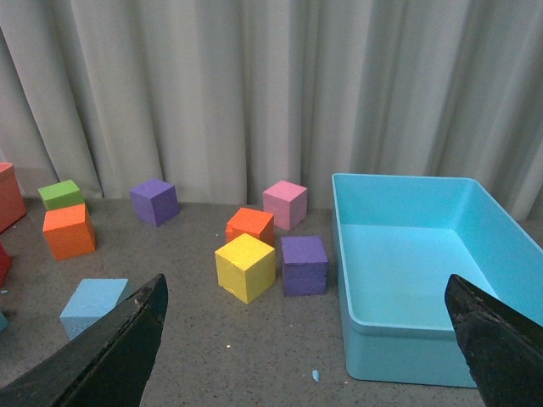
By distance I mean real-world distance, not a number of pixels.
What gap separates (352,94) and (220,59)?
0.773 ft

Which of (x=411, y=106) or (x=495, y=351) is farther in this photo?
(x=411, y=106)

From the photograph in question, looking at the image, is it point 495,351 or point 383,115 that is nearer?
point 495,351

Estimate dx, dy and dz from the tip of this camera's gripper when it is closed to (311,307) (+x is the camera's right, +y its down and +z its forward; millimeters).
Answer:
(46, 113, 358)

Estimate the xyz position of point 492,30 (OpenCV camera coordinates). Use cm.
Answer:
(36.6, -29.3, 55.5)

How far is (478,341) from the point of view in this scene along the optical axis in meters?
0.085

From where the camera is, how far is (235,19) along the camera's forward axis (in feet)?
1.817

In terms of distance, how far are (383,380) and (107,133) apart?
600mm

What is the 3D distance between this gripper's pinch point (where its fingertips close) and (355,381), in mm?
327

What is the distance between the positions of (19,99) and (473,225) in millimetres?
841

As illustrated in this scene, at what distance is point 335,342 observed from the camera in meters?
0.410

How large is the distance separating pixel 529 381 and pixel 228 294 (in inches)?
17.11

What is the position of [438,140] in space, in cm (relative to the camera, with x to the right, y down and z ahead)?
(30.8, -12.5, 62.2)

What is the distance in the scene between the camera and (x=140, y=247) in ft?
1.897

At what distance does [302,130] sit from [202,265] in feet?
1.025

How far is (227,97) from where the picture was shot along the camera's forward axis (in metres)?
0.599

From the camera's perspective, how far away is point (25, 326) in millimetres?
435

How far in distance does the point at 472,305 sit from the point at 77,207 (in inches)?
24.53

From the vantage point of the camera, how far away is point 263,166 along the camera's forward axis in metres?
0.688

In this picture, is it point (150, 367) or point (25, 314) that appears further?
point (25, 314)

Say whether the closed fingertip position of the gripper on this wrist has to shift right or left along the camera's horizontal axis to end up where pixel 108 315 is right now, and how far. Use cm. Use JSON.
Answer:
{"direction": "left", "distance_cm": 4.6}

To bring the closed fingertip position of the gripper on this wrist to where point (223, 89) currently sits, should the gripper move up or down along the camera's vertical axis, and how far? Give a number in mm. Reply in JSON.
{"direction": "up", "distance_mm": 229}

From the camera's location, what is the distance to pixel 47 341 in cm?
41.4

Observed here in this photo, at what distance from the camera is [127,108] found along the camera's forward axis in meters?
0.607

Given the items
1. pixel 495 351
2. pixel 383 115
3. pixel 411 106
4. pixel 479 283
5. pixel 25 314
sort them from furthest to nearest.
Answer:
1. pixel 383 115
2. pixel 411 106
3. pixel 479 283
4. pixel 25 314
5. pixel 495 351

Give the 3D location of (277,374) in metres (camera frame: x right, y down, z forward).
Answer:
(0.007, 0.186, 0.375)

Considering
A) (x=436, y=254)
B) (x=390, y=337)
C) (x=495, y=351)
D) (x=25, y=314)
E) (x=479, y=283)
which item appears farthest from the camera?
(x=436, y=254)
